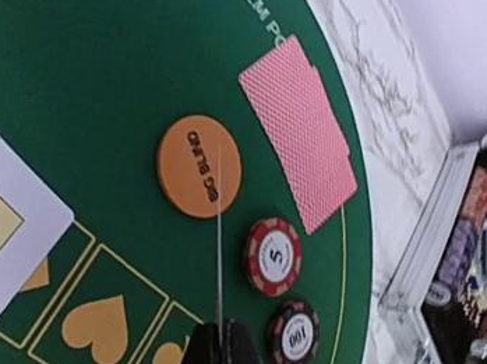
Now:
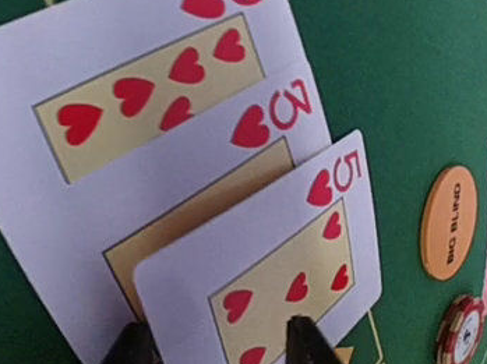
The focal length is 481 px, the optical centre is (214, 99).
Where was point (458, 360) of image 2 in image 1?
[276, 278]
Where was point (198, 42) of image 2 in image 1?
out of view
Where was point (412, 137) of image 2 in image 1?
[112, 114]
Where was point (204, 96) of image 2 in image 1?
out of view
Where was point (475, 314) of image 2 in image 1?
[276, 234]
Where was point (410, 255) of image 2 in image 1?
[156, 208]
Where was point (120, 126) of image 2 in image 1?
out of view
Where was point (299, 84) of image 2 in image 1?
out of view
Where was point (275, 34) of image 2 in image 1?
out of view
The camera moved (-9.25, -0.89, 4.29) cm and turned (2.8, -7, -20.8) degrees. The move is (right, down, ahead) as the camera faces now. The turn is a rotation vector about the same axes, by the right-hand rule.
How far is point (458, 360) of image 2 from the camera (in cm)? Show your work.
Same point in image 1: (276, 278)
Lens distortion: too large to triangulate
Depth ≈ 18.3 cm
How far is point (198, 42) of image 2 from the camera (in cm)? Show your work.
Same point in image 1: out of view, so can't triangulate
Depth ≈ 10.9 cm
